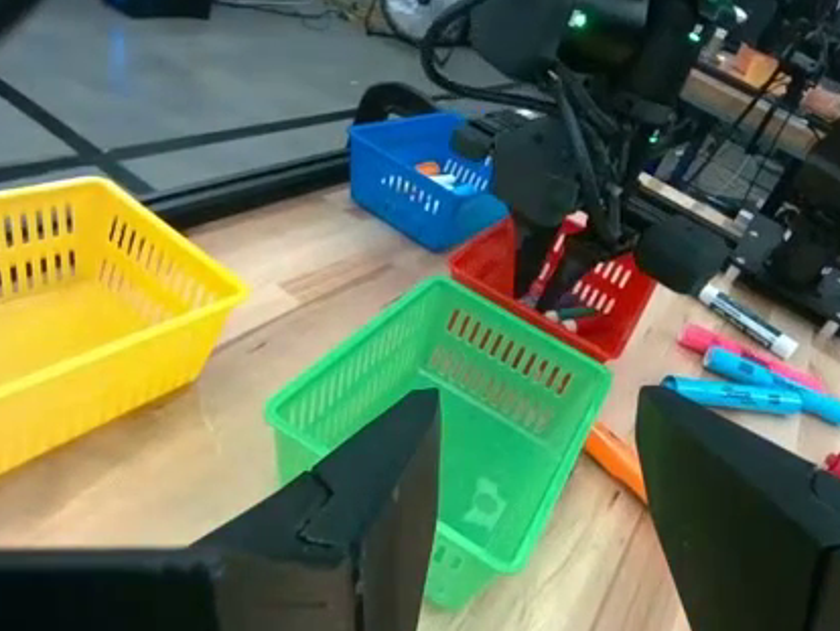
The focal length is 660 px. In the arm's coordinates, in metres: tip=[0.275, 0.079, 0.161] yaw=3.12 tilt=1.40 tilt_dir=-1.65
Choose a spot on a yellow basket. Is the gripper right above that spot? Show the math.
Yellow basket: at (31, 307)
Spot straight below the gripper: below the picture
Error right in the picture ≈ -0.192 m
Error up in the picture ≈ 0.186 m
Picture right, in the arm's axes = (cos(yaw), sin(yaw)) = (cos(3.12), sin(3.12)) = (-1.000, 0.022)
Picture up, in the arm's axes = (-sin(yaw), cos(yaw)) = (-0.022, -1.000)
Move = error right * picture right + error up * picture up = -0.192 * (-1.000, 0.022) + 0.186 * (-0.022, -1.000) = (0.188, -0.190) m
Goal = tip + move = (0.275, 0.079) + (0.188, -0.190) = (0.463, -0.111) m
Length of the move = sqrt(0.188^2 + (-0.190)^2) = 0.267 m
Lined up (within 0.02 m)? 0.267 >= 0.02, so no
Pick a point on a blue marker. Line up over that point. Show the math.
Blue marker: at (739, 370)
Spot straight below the gripper: below the picture
Error right in the picture ≈ 0.239 m
Error up in the picture ≈ 0.320 m
Picture right, in the arm's axes = (cos(yaw), sin(yaw)) = (cos(3.12), sin(3.12)) = (-1.000, 0.022)
Picture up, in the arm's axes = (-sin(yaw), cos(yaw)) = (-0.022, -1.000)
Move = error right * picture right + error up * picture up = 0.239 * (-1.000, 0.022) + 0.320 * (-0.022, -1.000) = (-0.246, -0.315) m
Goal = tip + move = (0.275, 0.079) + (-0.246, -0.315) = (0.029, -0.236) m
Length of the move = sqrt((-0.246)^2 + (-0.315)^2) = 0.400 m
Lined up already (within 0.02 m)? 0.400 >= 0.02, so no
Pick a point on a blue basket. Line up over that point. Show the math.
Blue basket: at (437, 216)
Spot straight below the gripper: below the picture
Error right in the picture ≈ -0.010 m
Error up in the picture ≈ 0.366 m
Picture right, in the arm's axes = (cos(yaw), sin(yaw)) = (cos(3.12), sin(3.12)) = (-1.000, 0.022)
Picture up, in the arm's axes = (-sin(yaw), cos(yaw)) = (-0.022, -1.000)
Move = error right * picture right + error up * picture up = -0.010 * (-1.000, 0.022) + 0.366 * (-0.022, -1.000) = (0.002, -0.366) m
Goal = tip + move = (0.275, 0.079) + (0.002, -0.366) = (0.277, -0.287) m
Length of the move = sqrt(0.002^2 + (-0.366)^2) = 0.366 m
Lined up already (within 0.02 m)? 0.366 >= 0.02, so no
